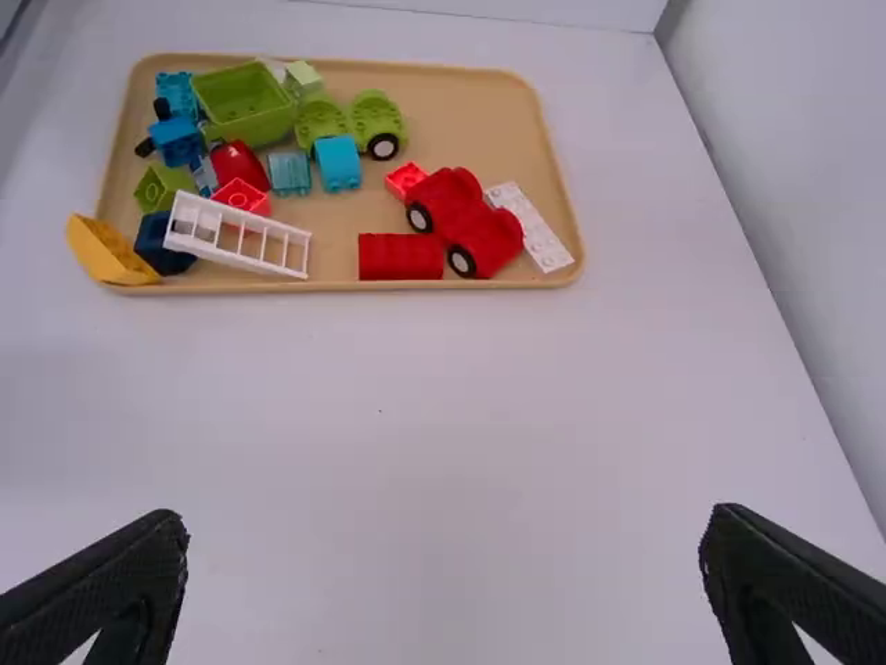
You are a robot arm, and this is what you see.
The axial distance from the jaws to the yellow block is 0.273 metres.
The lateral offset of the yellow block from the gripper fingertips is 0.221 metres to the left.
